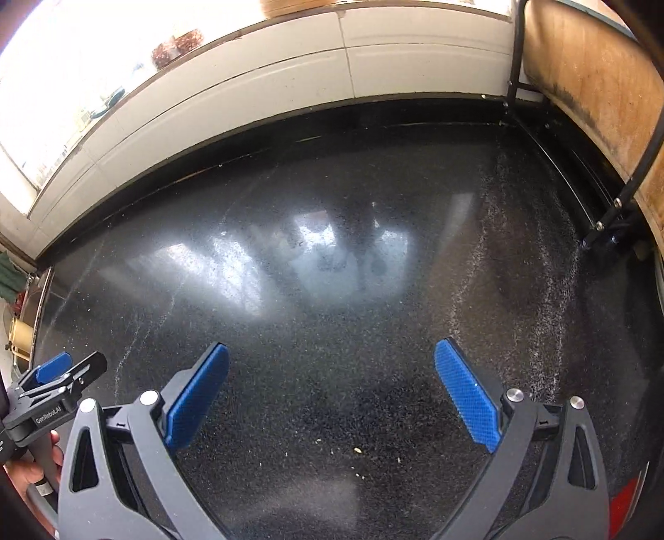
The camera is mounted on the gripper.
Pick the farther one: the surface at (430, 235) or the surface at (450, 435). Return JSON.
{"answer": "surface at (430, 235)"}

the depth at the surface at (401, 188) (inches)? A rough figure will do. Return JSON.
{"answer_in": 9}

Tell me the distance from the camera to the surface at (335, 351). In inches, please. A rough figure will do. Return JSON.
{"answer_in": 7}

